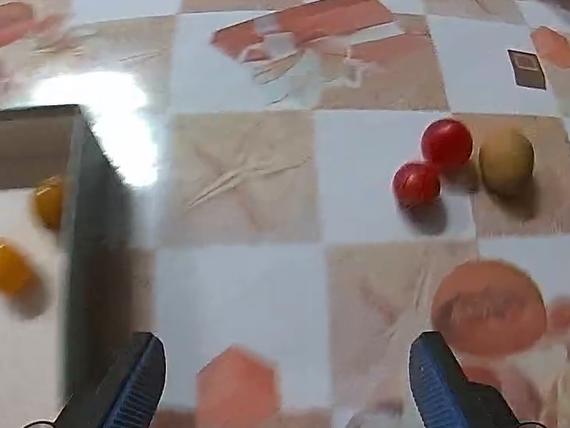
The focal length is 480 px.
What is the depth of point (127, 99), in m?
0.212
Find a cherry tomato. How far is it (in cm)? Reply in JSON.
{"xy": [444, 142], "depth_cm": 18.6}
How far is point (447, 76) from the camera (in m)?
0.223
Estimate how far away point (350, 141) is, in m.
0.206
